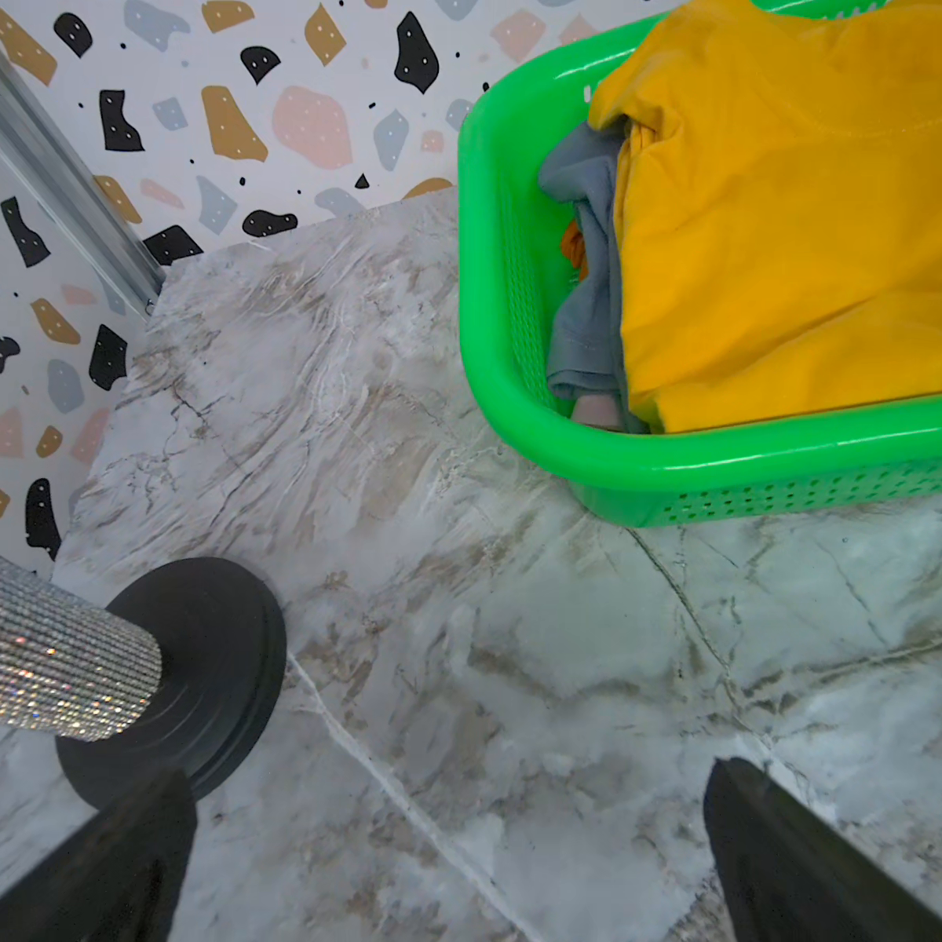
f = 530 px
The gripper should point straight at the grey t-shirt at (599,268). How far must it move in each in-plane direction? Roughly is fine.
3 in right / 2 in up.

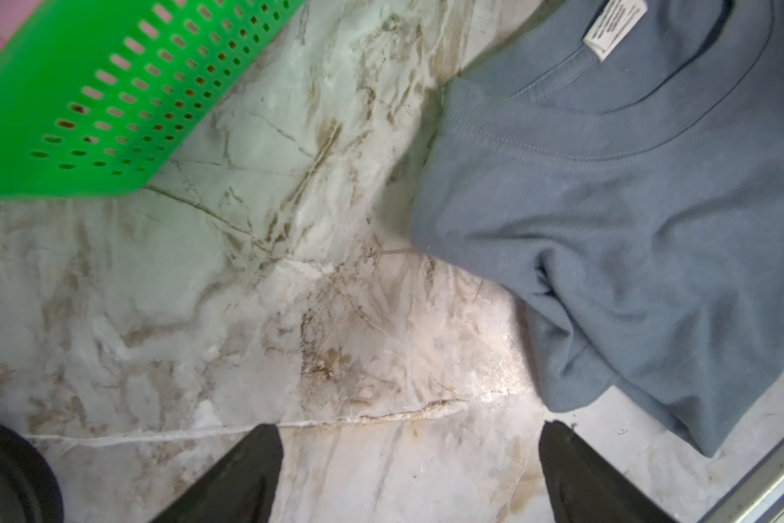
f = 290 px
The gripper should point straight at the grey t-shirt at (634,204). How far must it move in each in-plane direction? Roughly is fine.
5 in right / 2 in up.

